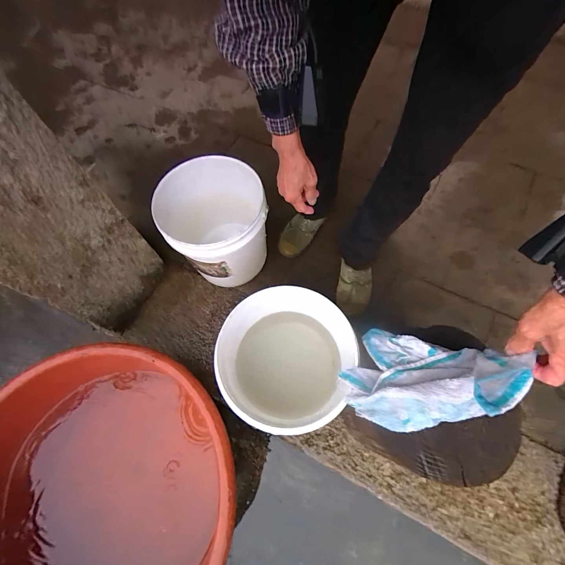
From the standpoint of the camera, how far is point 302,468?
75.5 centimetres

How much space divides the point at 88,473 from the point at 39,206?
65.1 cm

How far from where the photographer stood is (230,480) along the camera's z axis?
0.50m

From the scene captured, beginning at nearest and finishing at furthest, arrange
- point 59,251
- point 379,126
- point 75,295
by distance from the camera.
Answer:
1. point 59,251
2. point 75,295
3. point 379,126

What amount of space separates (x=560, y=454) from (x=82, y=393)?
1139 millimetres

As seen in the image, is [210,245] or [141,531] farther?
[141,531]

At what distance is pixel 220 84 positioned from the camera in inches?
50.47

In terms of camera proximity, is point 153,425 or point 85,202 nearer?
point 85,202

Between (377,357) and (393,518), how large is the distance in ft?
1.64

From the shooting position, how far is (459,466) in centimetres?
46.4

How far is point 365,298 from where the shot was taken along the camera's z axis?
0.80m

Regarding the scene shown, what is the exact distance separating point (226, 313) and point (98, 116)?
105.1 centimetres

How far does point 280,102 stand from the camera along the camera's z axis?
15.82 inches

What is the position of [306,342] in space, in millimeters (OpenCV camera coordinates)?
(62, 157, 745)

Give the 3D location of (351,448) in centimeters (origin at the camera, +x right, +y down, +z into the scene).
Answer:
(16.4, 39.6, 68.4)

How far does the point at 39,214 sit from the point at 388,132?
1.20 metres

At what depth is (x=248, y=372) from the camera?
26.81 inches

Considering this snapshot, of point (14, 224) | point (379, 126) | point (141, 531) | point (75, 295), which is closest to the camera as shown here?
point (14, 224)

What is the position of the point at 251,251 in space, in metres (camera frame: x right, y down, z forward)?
(-0.083, -0.083, 0.771)

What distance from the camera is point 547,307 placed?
1.033 ft

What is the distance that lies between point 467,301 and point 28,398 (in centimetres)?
115.1

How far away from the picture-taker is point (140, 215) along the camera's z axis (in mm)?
1087

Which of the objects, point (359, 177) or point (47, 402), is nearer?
point (47, 402)
